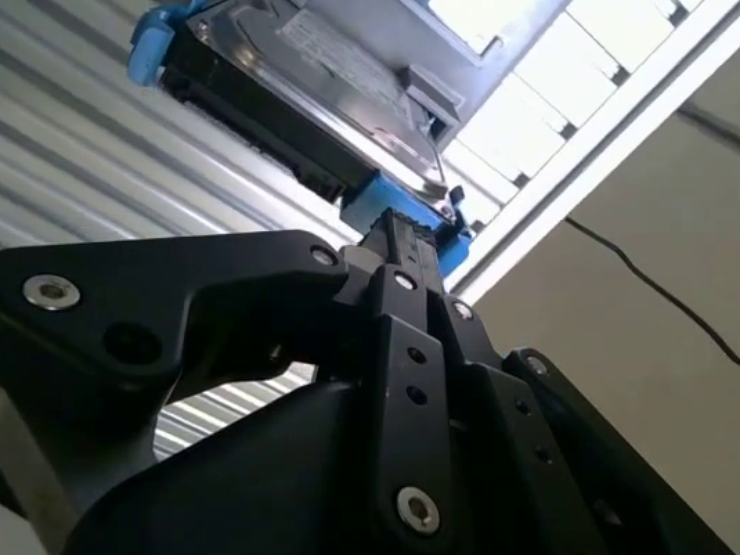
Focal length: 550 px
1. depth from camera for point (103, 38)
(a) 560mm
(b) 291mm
b
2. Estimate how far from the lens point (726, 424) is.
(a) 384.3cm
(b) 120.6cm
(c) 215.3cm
b
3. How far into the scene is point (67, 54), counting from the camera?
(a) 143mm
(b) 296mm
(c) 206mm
b
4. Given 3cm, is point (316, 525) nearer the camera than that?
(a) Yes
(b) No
b
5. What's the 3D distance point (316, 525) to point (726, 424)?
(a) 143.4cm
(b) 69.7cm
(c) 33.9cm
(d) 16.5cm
a
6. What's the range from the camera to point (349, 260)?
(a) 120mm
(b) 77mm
a
